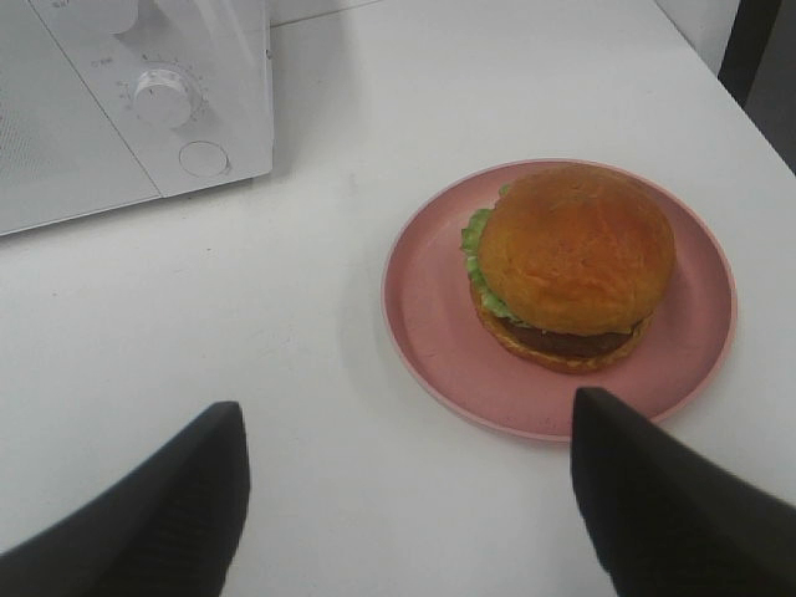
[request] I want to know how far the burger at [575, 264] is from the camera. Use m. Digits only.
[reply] 0.310
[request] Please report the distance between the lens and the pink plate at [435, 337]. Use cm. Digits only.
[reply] 40.5
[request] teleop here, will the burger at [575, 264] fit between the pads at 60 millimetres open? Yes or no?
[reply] no
